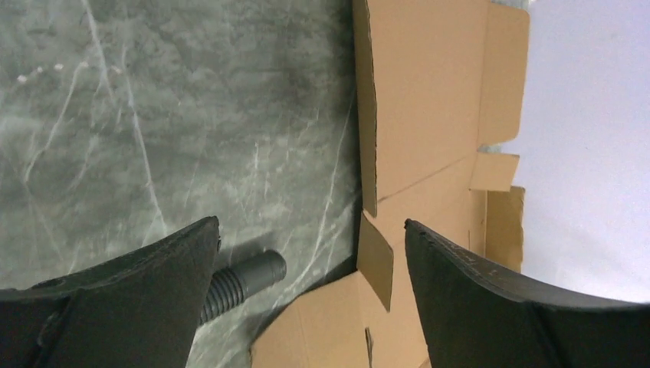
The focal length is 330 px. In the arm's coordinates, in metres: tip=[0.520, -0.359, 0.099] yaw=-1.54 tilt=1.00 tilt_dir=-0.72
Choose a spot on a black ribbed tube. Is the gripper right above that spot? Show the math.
Black ribbed tube: pixel (249, 276)
Where the gripper would land: (223, 195)
Offset right in the picture ≈ 0.005 m
Offset up in the picture ≈ -0.049 m
Picture right, in the arm's axes = (cos(yaw), sin(yaw)) = (cos(-1.54), sin(-1.54)) = (0.031, -1.000)
Picture up, in the arm's axes = (-sin(yaw), cos(yaw)) = (1.000, 0.031)
Move = offset right × picture right + offset up × picture up = 0.005 × (0.031, -1.000) + (-0.049) × (1.000, 0.031) = (-0.049, -0.007) m
Target = tip + move = (0.520, -0.359) + (-0.049, -0.007) = (0.471, -0.366) m
Length of the move = √((-0.049)² + (-0.007)²) = 0.049 m
Lined up (within 0.02 m)? 0.049 ≥ 0.02, so no
